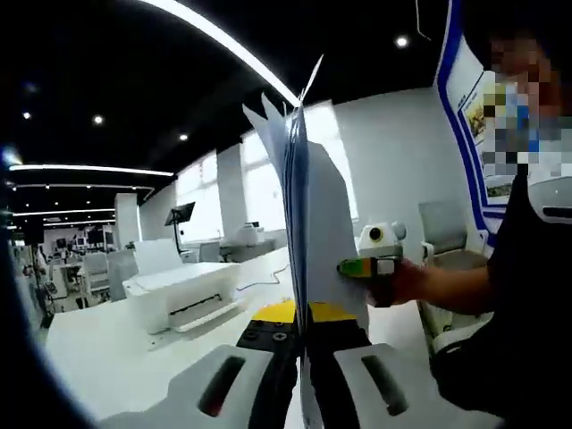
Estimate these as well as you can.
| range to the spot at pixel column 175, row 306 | 1.5 ft |
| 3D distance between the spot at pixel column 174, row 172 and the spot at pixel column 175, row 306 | 15.3 ft |
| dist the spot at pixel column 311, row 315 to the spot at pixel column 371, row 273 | 0.5 ft |
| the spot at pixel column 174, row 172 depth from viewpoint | 12.9 ft |
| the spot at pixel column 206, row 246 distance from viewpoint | 8.1 ft |
